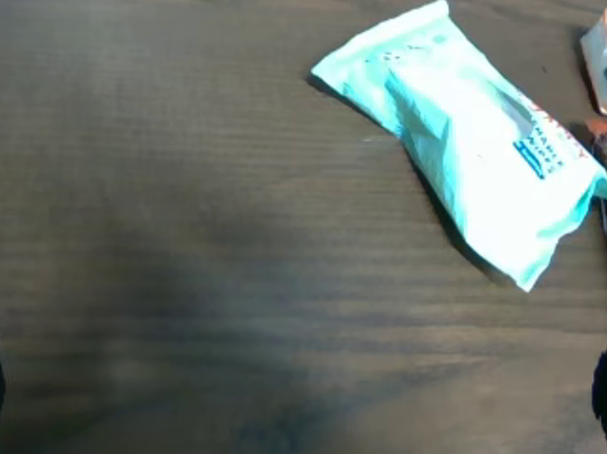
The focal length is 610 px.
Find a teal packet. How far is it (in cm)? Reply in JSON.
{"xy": [513, 174], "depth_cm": 22.9}
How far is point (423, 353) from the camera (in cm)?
21.5
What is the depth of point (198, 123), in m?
0.253
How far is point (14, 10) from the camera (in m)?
0.268
